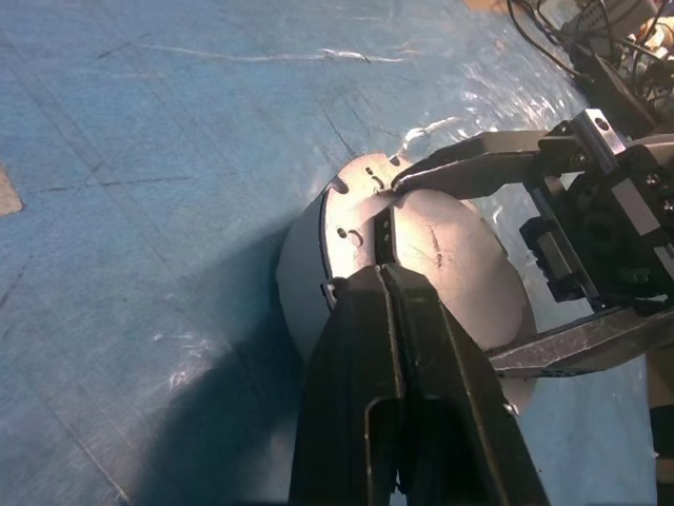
[request] Of the motor housing at pixel (x=305, y=265) and the point at (x=404, y=40), is the latter farther from the camera?
[reply] yes
[request] Tell me which of the point at (x=532, y=56) and the point at (x=252, y=224) sits nearer to the lens.
[reply] the point at (x=252, y=224)
[request] what depth is the point at (x=184, y=150) at
A rough figure will do.
[reply] 14cm
[request] distance from camera to the point at (x=437, y=108)? A rough figure will do.
[reply] 28cm
[request] Straight-line distance, the motor housing at pixel (x=305, y=265) to the point at (x=437, y=108)? A rough figure will do.
[reply] 21cm
[request] Could you work out the distance between the point at (x=474, y=121) and the point at (x=404, y=40)? A rough figure will do.
[reply] 8cm
[request] What's the range from the camera to the point at (x=172, y=17)? A rough figure will do.
[reply] 17cm
